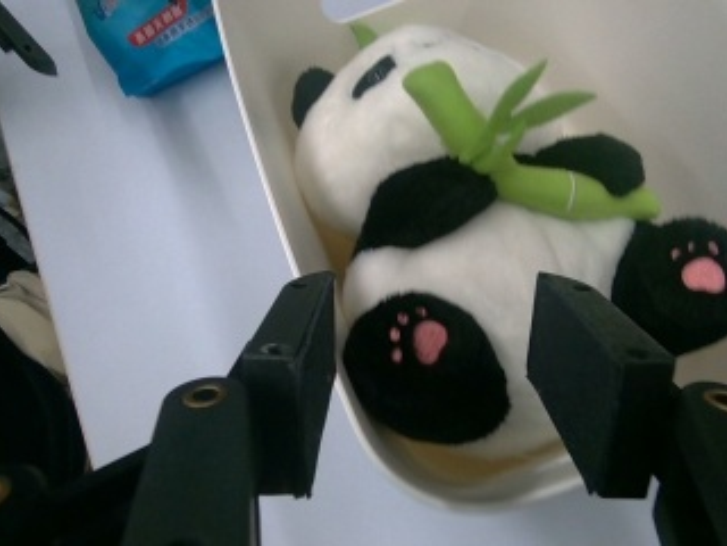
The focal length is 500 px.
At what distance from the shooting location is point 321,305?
0.092 metres

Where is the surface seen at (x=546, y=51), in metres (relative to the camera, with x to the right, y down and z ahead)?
(0.110, -0.133, 0.291)

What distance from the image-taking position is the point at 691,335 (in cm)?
16.6

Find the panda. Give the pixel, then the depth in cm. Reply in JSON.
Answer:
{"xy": [473, 249], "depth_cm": 18.8}

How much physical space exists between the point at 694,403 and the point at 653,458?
0.49 inches

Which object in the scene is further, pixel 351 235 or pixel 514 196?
pixel 351 235

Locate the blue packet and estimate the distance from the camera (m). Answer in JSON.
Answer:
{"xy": [160, 39], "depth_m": 0.363}

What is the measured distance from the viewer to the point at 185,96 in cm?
40.0

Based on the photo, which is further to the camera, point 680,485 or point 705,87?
point 705,87

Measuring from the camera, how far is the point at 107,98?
1.357 ft

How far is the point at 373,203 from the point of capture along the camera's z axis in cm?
21.1

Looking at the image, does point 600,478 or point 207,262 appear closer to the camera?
point 600,478

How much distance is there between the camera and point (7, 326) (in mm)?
456

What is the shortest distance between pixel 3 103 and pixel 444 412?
0.469 m

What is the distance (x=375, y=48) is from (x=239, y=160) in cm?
16.0

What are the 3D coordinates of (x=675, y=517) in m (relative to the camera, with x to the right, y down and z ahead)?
(0.042, 0.033, 0.064)

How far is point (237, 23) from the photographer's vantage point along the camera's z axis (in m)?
0.230

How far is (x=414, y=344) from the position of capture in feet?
0.500
